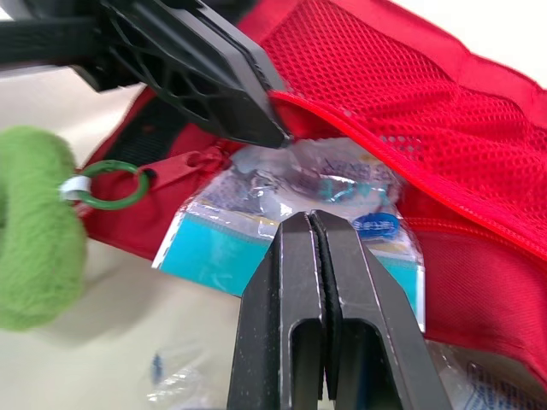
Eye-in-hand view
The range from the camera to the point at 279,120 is 5 inches.
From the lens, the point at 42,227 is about 4 inches away.
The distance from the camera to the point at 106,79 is 5 inches.
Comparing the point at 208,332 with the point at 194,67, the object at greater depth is the point at 208,332.
